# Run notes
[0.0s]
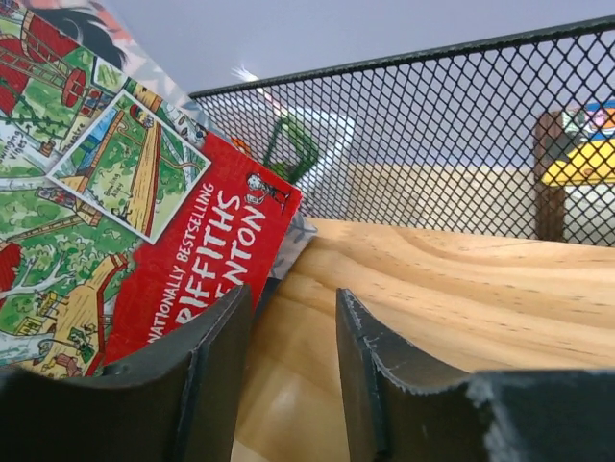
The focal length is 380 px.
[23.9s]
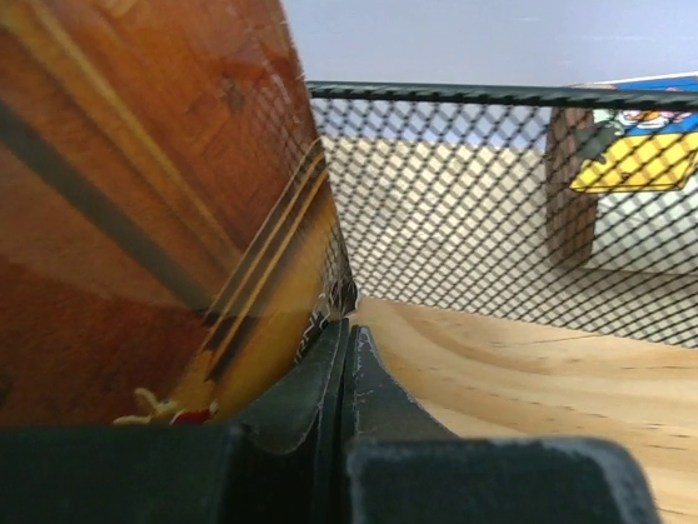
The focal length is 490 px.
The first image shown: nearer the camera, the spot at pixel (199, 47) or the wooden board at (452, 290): the wooden board at (452, 290)
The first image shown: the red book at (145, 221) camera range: 0.125 metres
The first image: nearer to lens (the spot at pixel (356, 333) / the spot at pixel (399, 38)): the spot at pixel (356, 333)
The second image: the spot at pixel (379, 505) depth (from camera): 0.031 metres
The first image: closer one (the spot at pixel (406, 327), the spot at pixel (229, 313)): the spot at pixel (229, 313)
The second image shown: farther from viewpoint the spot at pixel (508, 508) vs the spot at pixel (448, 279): the spot at pixel (448, 279)
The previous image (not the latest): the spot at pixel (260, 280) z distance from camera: 0.153 metres
